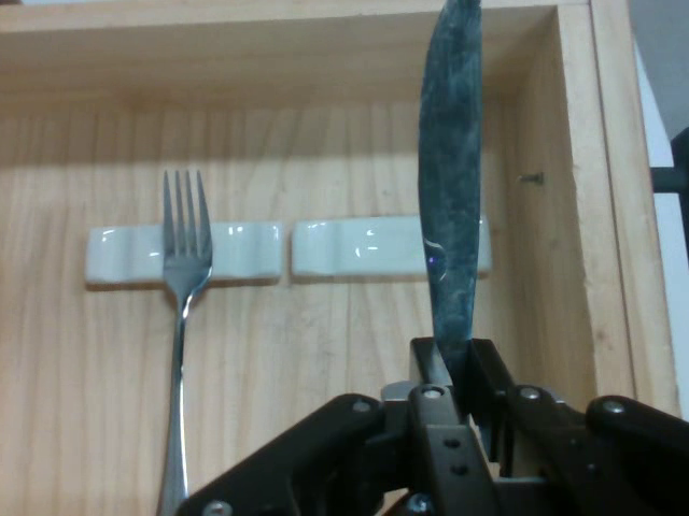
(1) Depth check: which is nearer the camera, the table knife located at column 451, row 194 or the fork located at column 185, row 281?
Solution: table knife
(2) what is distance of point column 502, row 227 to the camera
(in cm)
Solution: 37.8
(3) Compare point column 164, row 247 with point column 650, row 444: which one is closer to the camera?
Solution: point column 650, row 444
